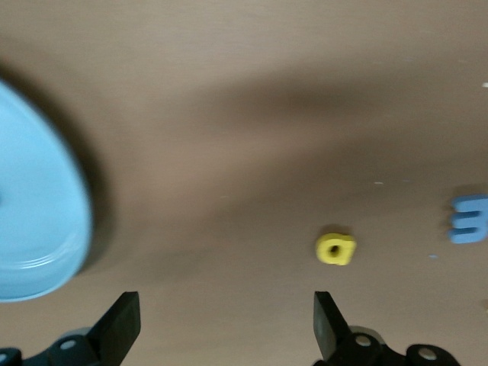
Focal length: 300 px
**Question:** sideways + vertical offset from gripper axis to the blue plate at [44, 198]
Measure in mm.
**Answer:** Left 139 millimetres; up 48 millimetres

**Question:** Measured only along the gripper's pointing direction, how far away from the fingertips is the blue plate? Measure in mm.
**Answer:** 57 millimetres

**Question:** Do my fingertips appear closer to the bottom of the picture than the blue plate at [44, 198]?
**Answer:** Yes

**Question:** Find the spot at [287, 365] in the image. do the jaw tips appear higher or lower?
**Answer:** Higher

